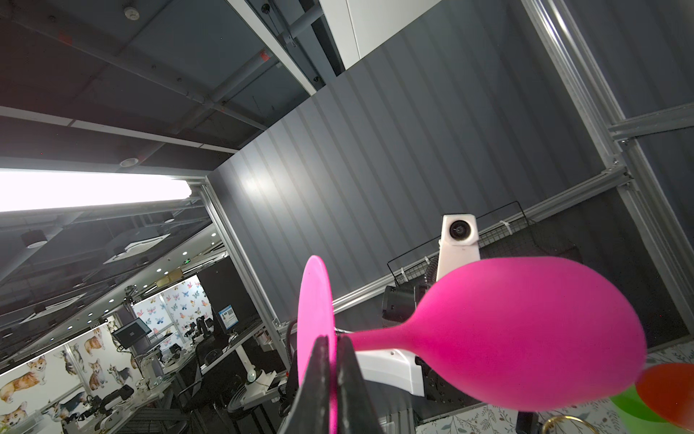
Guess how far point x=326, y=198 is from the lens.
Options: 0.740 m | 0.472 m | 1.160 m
0.740 m
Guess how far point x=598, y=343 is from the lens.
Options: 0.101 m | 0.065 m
0.101 m
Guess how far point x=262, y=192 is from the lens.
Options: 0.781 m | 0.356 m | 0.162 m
0.781 m
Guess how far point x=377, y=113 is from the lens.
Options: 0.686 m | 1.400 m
0.686 m
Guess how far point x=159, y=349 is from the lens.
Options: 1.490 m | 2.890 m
2.890 m
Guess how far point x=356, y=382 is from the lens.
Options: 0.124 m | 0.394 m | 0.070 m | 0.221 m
0.070 m
